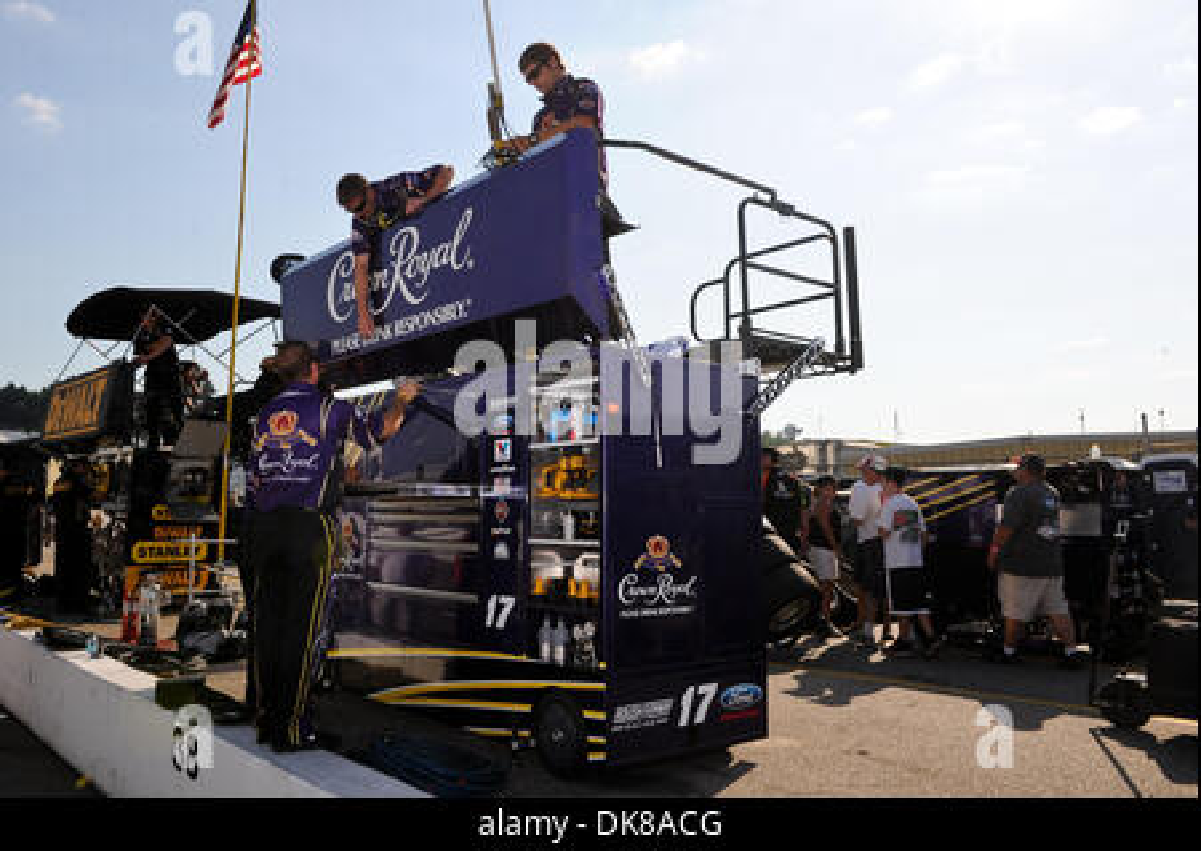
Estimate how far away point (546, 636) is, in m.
4.582
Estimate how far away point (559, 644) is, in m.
4.498
